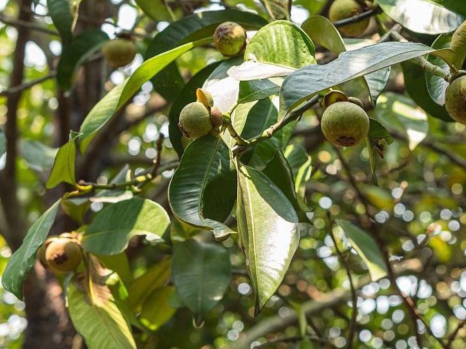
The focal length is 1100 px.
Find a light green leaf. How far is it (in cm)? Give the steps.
Position in the image: (265, 231)
Opposite edges: (256, 170), (261, 309)
Size in pixels = √((261 - 256)² + (309 - 170)²) = 139 px
Real size ≈ 14.6 cm
Distance from the camera = focal length × real size / size in pixels = 1100 × 14.6 / 139 = 115.5 cm
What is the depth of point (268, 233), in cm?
115.7
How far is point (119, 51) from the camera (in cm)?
173.8
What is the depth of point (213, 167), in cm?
123.0
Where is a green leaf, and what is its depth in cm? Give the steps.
Position in the image: (344, 70)
Opposite edges: (281, 92), (425, 45)
Size in pixels = √((425 - 281)² + (92 - 45)²) = 151 px
Real size ≈ 14.9 cm
Distance from the camera = focal length × real size / size in pixels = 1100 × 14.9 / 151 = 108.5 cm
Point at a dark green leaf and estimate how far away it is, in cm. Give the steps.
Position in the image: (28, 251)
Opposite edges: (7, 289), (58, 200)
Size in pixels = √((58 - 7)² + (289 - 200)²) = 103 px
Real size ≈ 12.4 cm
Distance from the camera = focal length × real size / size in pixels = 1100 × 12.4 / 103 = 132.4 cm
